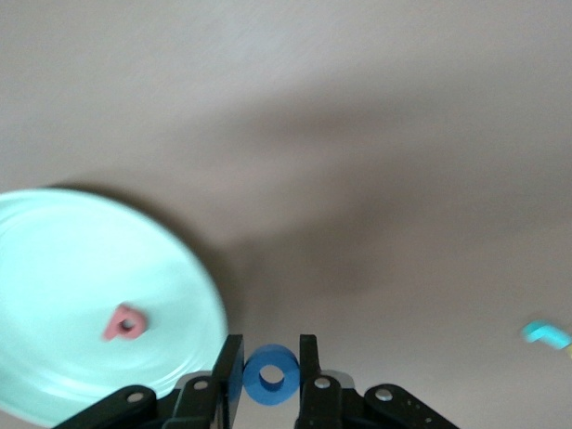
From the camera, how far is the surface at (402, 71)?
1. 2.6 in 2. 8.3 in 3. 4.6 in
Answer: 2
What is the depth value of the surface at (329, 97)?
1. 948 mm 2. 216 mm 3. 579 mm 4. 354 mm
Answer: 2
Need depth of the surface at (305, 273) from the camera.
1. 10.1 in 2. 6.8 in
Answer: 1
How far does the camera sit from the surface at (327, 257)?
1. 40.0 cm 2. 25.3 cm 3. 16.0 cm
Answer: 2
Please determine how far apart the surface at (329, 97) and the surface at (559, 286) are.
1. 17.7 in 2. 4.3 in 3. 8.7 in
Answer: 3
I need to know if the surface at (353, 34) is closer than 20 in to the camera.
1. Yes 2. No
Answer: 1
